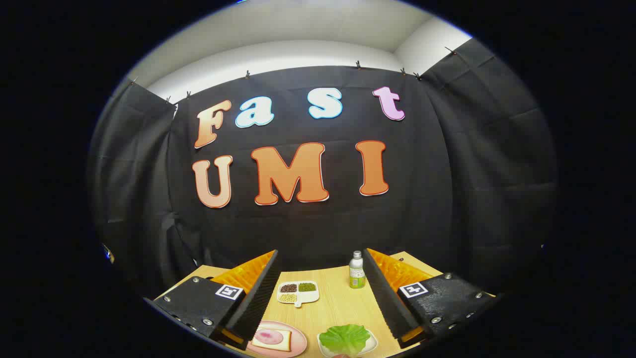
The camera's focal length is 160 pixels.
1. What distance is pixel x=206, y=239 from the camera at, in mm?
774
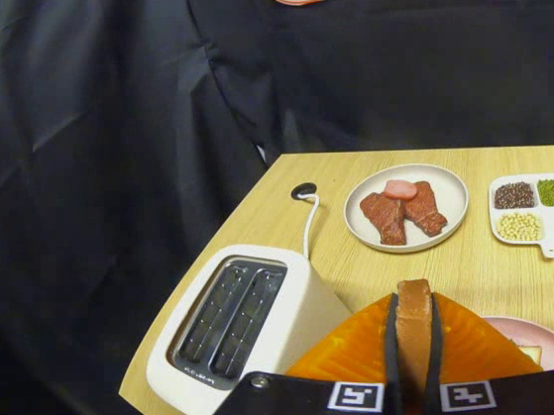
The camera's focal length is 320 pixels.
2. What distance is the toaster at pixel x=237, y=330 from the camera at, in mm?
254
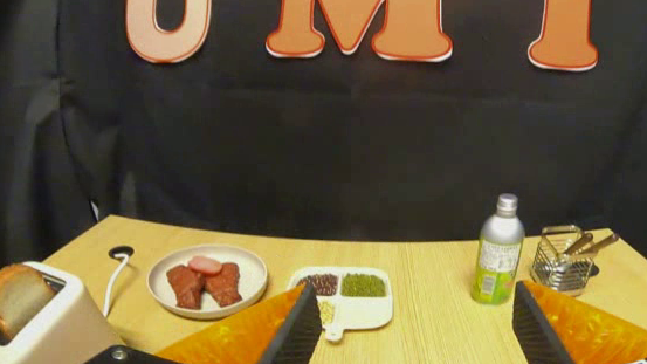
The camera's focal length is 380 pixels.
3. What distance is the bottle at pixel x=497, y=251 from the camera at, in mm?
478
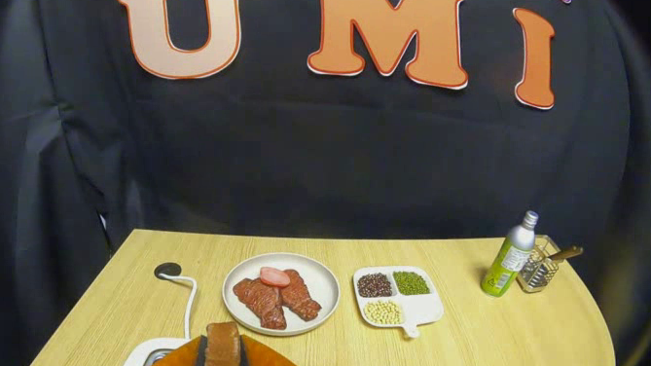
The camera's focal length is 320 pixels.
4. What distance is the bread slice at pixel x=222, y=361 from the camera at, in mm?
98
